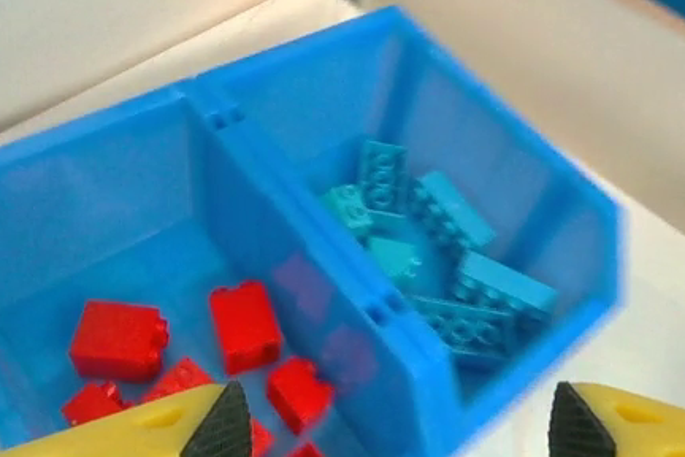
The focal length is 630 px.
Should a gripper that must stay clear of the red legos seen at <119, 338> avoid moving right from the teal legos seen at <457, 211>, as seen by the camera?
no
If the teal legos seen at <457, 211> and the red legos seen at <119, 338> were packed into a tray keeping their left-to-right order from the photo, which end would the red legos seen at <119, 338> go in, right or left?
left
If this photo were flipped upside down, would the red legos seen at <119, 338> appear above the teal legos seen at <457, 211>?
yes
